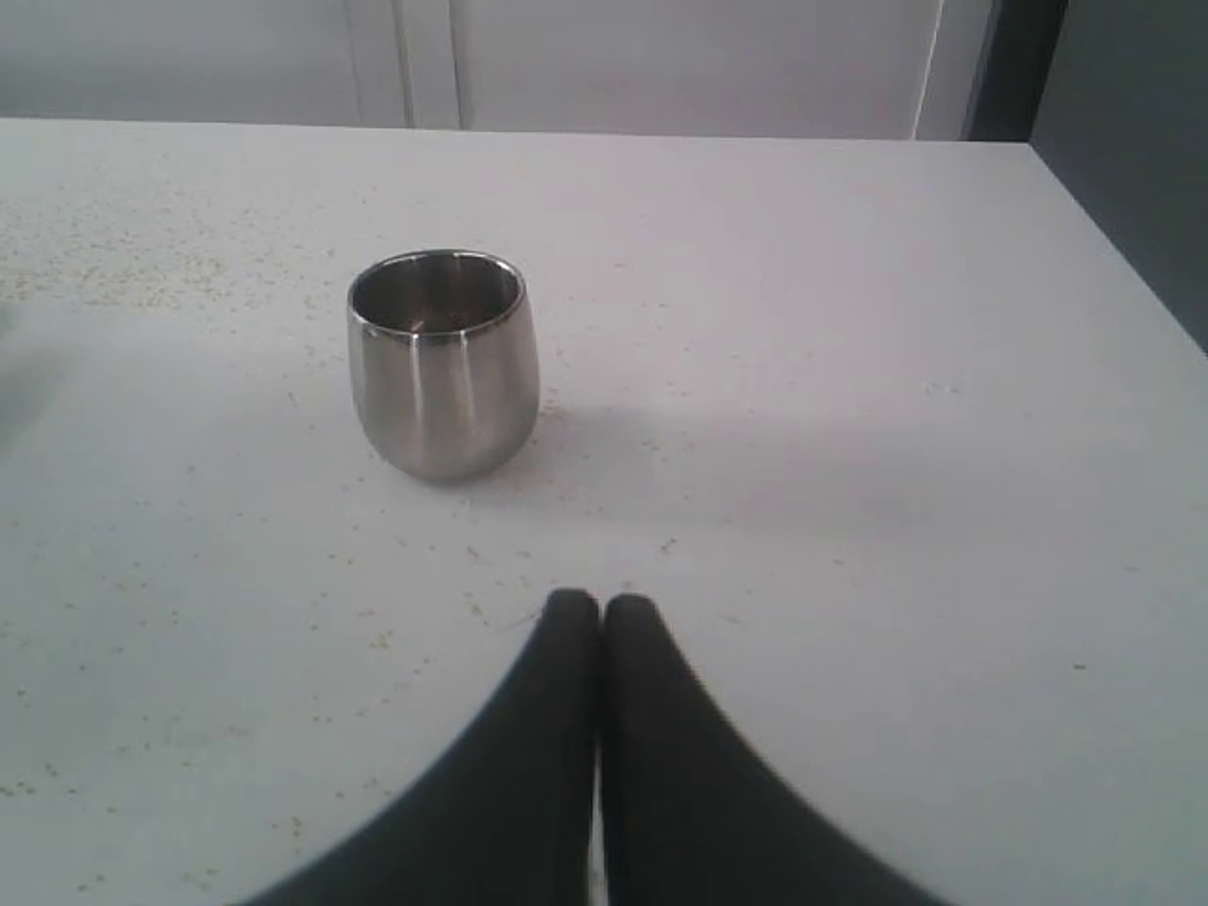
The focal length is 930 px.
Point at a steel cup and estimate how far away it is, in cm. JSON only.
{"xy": [442, 369], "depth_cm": 35.2}
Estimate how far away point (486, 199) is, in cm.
62.0
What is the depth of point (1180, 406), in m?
0.428
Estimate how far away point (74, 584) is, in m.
0.350
